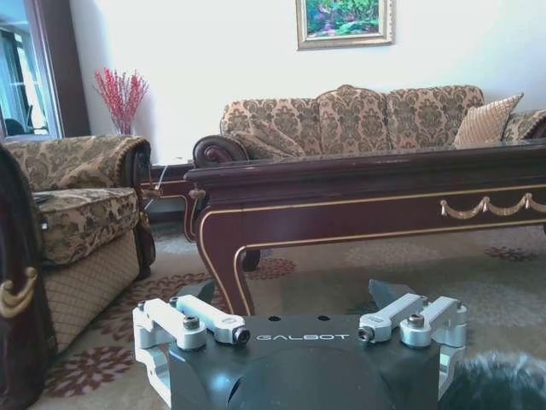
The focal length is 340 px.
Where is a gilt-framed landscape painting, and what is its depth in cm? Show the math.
Location: (328, 23)
Endpoints: (297, 24), (392, 24)
Size in the image = 392 - 297 = 95 px
True size ≈ 79.5 cm
Distance from the camera = focal length * true size / size in the image = 340 * 79.5 / 95 = 284.5 cm
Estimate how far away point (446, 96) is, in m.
2.59
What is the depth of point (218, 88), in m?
2.84
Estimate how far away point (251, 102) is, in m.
2.60
